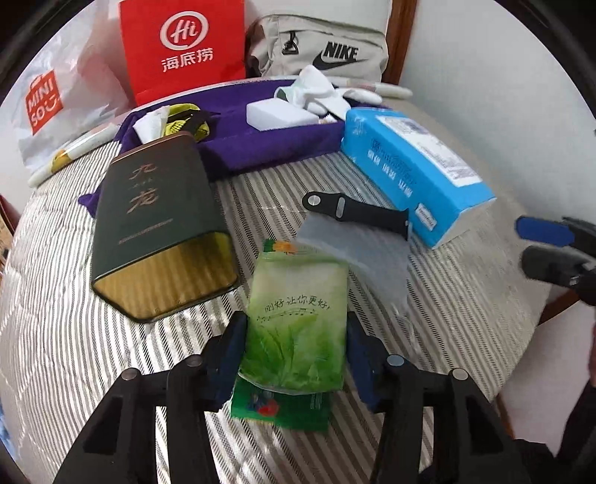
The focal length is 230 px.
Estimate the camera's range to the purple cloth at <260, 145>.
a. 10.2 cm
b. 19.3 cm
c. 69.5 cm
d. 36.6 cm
b
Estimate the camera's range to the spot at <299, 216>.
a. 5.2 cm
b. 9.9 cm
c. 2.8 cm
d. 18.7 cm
d
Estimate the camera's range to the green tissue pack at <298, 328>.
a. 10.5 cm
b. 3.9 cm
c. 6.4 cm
a
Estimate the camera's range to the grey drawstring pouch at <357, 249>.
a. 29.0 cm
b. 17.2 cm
b
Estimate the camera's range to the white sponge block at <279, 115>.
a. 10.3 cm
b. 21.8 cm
b
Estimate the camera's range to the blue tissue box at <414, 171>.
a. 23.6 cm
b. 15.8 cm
b
